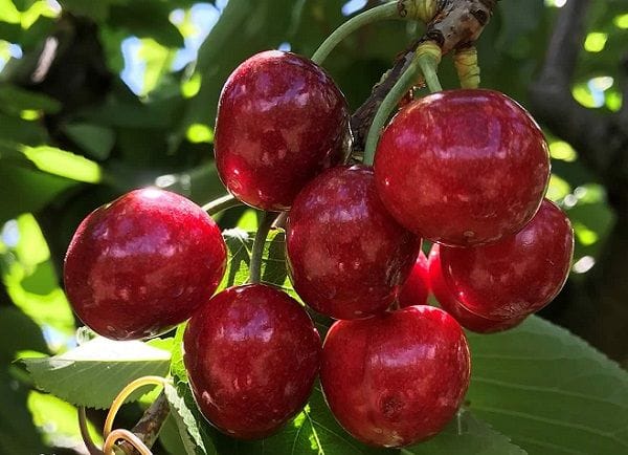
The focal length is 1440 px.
What depth would a depth sensor at the camera report for the point at (346,328)? Tell me briefly.
Answer: Depth: 23.4 centimetres.
What is the true 3D distance from the point at (346,328) to the cherry at (463,168)? Tell me briefly.
Answer: That's roughly 3.8 centimetres.
how far apart the green leaf at (97,370) and the point at (574,391)
Tell me briefly.
Answer: It comes to 11.1 centimetres.
Now determine: the green leaf at (97,370) or the cluster of cherry at (337,257), which is farther from the camera? Tell me briefly.
Answer: The green leaf is farther.
Which one is deeper in the image, the cherry at (463,168) or the point at (574,391)? Tell me briefly.
Answer: The point at (574,391) is further.
Find the real distance, not the image one, between the cherry stem at (401,89) and the cluster of cherry at (337,257). Tell me briefly.
Answer: About 3.1 centimetres apart.
